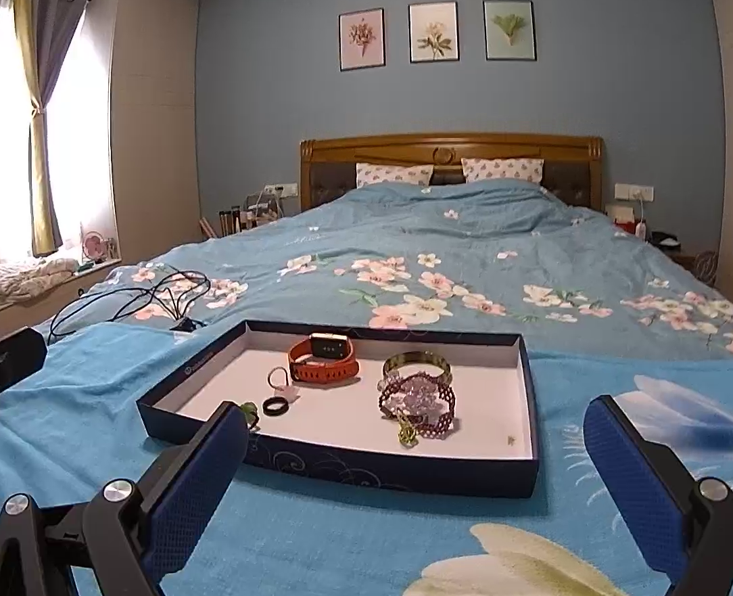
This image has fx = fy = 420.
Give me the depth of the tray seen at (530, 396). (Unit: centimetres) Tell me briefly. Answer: From where the picture was taken, the tray seen at (530, 396) is about 28.4 cm away.
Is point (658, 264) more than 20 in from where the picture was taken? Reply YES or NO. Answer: YES.
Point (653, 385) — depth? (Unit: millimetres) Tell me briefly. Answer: Looking through the camera, point (653, 385) is about 305 mm away.
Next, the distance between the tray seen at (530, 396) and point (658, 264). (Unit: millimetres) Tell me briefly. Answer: As the crow flies, the tray seen at (530, 396) to point (658, 264) is 998 mm.
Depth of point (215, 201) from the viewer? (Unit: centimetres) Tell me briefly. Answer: The camera sees point (215, 201) at a depth of 289.9 cm.
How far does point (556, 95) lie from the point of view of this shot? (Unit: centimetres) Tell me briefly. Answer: Point (556, 95) is at a depth of 196.5 cm.
